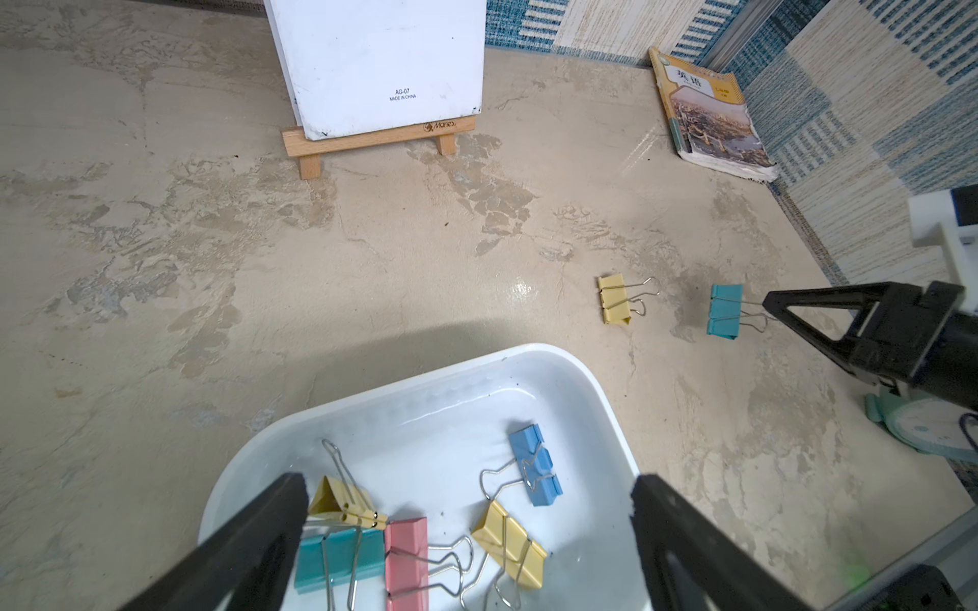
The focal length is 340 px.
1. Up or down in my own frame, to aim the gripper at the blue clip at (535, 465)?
Down
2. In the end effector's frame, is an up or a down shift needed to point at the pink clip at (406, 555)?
Down
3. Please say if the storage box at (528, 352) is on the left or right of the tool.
Right
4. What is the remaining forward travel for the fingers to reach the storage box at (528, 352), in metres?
0.14 metres
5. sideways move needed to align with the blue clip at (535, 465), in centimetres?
Right by 5 centimetres
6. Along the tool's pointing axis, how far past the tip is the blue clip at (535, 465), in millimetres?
112 millimetres
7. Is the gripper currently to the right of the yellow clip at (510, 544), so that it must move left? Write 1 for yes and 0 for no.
0
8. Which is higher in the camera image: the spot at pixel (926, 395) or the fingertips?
The spot at pixel (926, 395)
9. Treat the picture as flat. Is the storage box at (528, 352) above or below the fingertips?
Above
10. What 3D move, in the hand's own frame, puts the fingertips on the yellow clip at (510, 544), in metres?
Right by 0.03 metres, down by 0.16 metres, forward by 0.07 metres
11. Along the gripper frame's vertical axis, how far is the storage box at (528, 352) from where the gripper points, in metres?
Down by 0.06 metres
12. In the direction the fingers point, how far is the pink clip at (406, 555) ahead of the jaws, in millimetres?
62 millimetres
